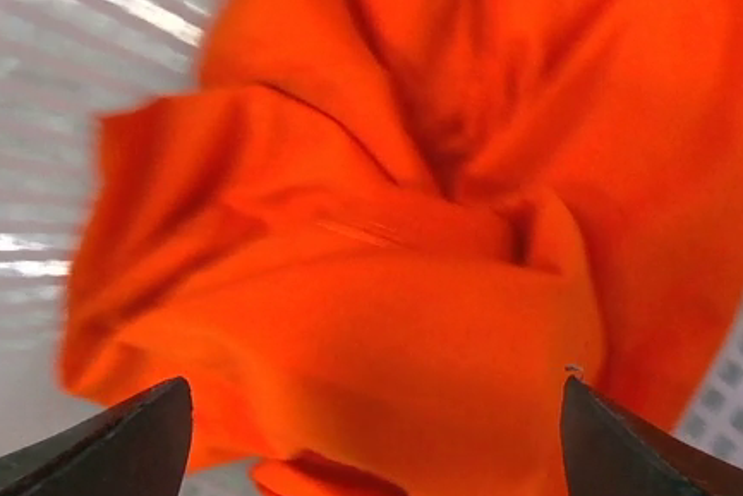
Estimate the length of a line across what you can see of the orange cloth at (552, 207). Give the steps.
Actual size ≈ 19.0 cm
Endpoints: (215, 29), (735, 305)
Apparent size = √((735 − 215)² + (305 − 29)²) = 589 px
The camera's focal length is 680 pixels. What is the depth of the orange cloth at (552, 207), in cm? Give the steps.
Depth = focal length × actual size ÷ apparent size = 680 × 19.0 ÷ 589 = 21.9 cm
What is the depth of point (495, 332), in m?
0.182
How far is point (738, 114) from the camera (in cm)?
20.8
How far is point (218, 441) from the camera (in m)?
0.238
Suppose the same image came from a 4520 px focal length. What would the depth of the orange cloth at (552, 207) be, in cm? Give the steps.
Depth = focal length × actual size ÷ apparent size = 4520 × 19.0 ÷ 589 = 145.8 cm
